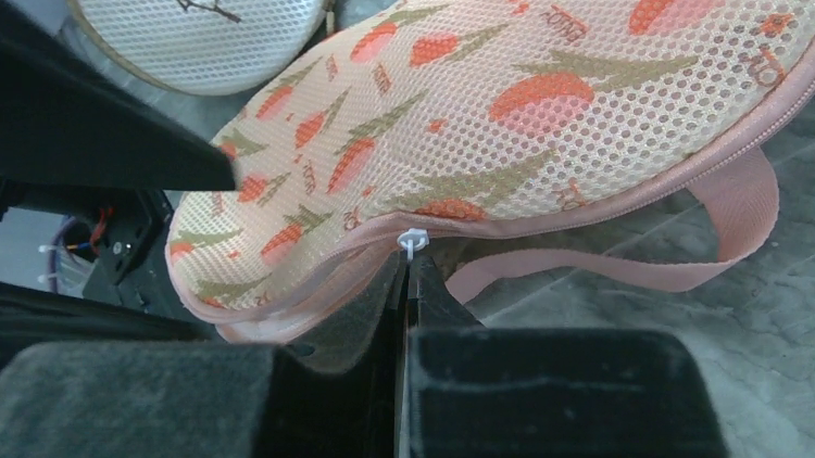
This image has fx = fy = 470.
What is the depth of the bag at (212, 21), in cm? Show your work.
Physical span ≈ 14.6 cm
Edge pixels: (78, 21), (321, 21)
Span in the image = 321 − 78 = 243 px
Distance = focal length × physical span / span in the image = 470 × 14.6 / 243 = 28.2 cm
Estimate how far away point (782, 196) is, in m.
0.167
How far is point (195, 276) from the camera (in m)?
0.194
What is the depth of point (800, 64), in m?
0.109
